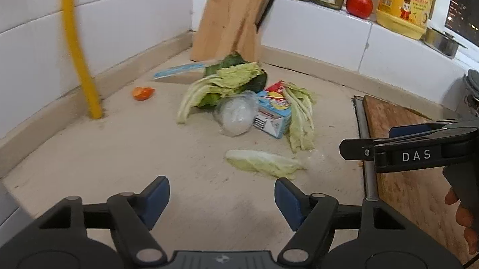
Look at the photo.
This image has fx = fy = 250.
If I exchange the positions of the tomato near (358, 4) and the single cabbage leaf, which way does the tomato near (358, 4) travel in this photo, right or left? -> Left
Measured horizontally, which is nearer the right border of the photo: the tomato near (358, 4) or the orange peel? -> The tomato
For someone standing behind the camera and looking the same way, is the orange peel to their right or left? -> Left
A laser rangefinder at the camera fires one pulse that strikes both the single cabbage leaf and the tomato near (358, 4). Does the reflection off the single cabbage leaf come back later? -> No
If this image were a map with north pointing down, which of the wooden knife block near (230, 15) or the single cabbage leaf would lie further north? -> The single cabbage leaf
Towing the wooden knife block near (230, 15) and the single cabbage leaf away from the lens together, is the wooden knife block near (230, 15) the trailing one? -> No
